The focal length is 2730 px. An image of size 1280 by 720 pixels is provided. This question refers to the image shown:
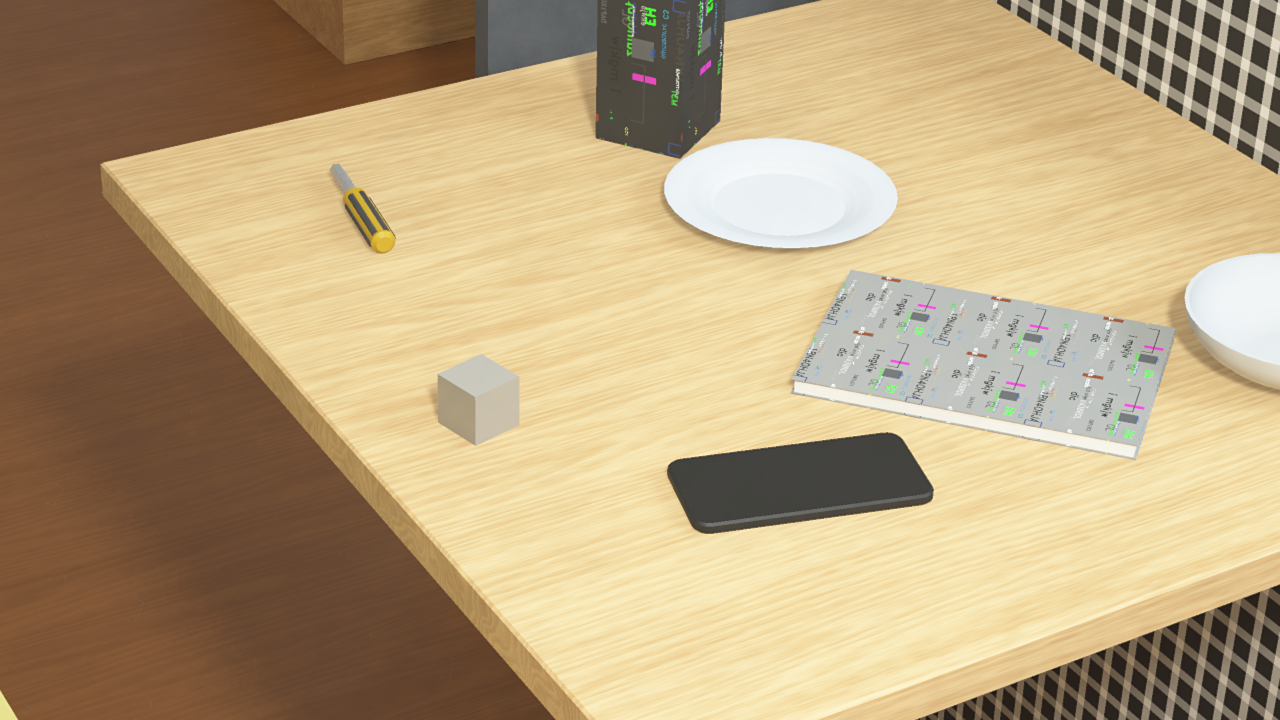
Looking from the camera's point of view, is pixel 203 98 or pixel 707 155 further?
pixel 203 98

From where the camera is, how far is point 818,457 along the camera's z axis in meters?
1.676

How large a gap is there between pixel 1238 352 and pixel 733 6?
167.8 cm

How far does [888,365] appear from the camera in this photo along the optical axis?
1.765 meters

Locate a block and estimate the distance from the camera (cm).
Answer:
[478,399], 167.7 cm

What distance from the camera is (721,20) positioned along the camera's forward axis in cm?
203.4

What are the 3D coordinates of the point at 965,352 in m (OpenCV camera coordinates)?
(0.212, -0.005, 1.781)

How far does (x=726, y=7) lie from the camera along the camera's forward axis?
332.9 centimetres

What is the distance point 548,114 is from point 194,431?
141.8 cm

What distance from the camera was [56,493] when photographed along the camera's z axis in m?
3.269

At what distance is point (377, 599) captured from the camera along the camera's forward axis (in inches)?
122.19

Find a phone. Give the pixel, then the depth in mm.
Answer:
(798,482), 1652 mm

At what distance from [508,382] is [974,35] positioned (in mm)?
703

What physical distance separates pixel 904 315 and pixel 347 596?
4.647 ft

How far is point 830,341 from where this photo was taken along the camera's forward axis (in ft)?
5.869

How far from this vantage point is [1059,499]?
1658 mm

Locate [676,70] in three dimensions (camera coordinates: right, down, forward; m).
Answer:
(0.027, -0.212, 1.993)

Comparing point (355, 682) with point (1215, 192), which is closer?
point (1215, 192)

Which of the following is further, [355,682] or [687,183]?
[355,682]
